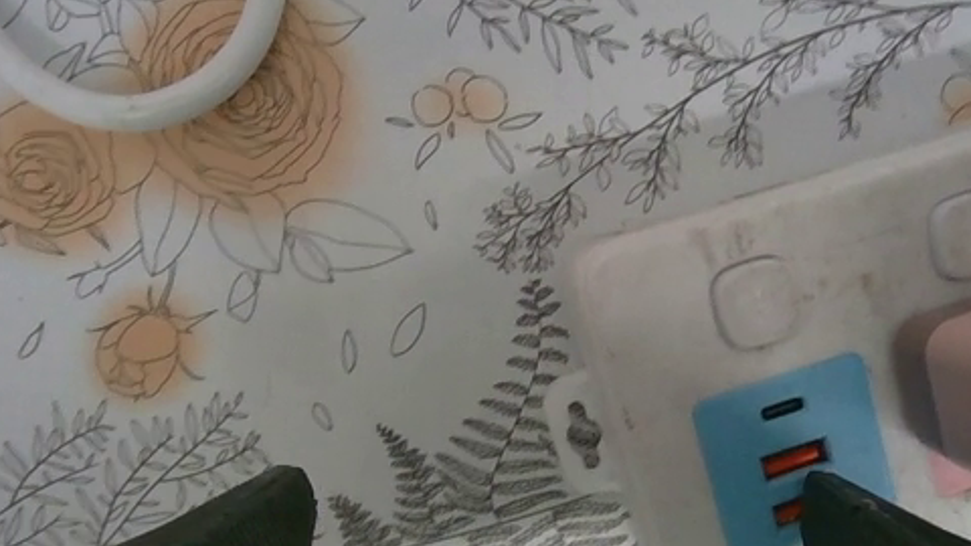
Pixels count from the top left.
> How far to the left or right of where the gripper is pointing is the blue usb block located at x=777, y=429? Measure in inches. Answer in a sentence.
Taken left-right from the claw, the blue usb block located at x=777, y=429 is located 1.6 in to the right.
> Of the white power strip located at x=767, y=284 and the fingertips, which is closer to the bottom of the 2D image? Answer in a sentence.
The fingertips are closer to the bottom edge than the white power strip located at x=767, y=284.
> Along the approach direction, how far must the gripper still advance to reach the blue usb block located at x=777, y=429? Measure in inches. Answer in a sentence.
The blue usb block located at x=777, y=429 lies ahead of the gripper tips, along the gripper axis, by 0.3 in.
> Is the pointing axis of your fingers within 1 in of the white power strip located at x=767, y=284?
No.
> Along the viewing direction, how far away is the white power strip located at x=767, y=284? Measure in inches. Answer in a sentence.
The range from the camera to the white power strip located at x=767, y=284 is 5.6 in.
